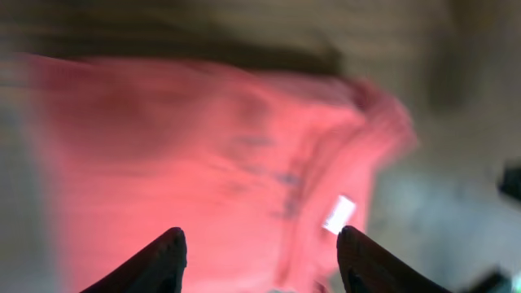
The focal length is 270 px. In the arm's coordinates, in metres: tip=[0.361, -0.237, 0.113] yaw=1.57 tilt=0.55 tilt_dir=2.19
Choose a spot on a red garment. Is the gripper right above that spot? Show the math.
Red garment: pixel (220, 150)
Going straight down, the gripper lands at: (190, 170)
Gap right in the picture ≈ 0.022 m
Gap up in the picture ≈ 0.014 m
Picture right, in the arm's axes = (cos(yaw), sin(yaw)) = (cos(1.57), sin(1.57)) = (0.001, 1.000)
Picture up, in the arm's axes = (-sin(yaw), cos(yaw)) = (-1.000, 0.001)
Move = gap right × picture right + gap up × picture up = 0.022 × (0.001, 1.000) + 0.014 × (-1.000, 0.001) = (-0.014, 0.022) m
Target = tip + move = (0.361, -0.237) + (-0.014, 0.022) = (0.347, -0.215) m
Length of the move = √((-0.014)² + 0.022²) = 0.026 m
Lined up (within 0.02 m)? 0.026 ≥ 0.02, so no
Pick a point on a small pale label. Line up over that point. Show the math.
Small pale label: pixel (343, 212)
Going straight down, the gripper lands at: (190, 170)
Gap right in the picture ≈ 0.121 m
Gap up in the picture ≈ -0.041 m
Picture right, in the arm's axes = (cos(yaw), sin(yaw)) = (cos(1.57), sin(1.57)) = (0.001, 1.000)
Picture up, in the arm's axes = (-sin(yaw), cos(yaw)) = (-1.000, 0.001)
Move = gap right × picture right + gap up × picture up = 0.121 × (0.001, 1.000) + (-0.041) × (-1.000, 0.001) = (0.041, 0.121) m
Target = tip + move = (0.361, -0.237) + (0.041, 0.121) = (0.402, -0.116) m
Length of the move = √(0.041² + 0.121²) = 0.128 m
Lined up to begin with (within 0.02 m)? 0.128 ≥ 0.02, so no
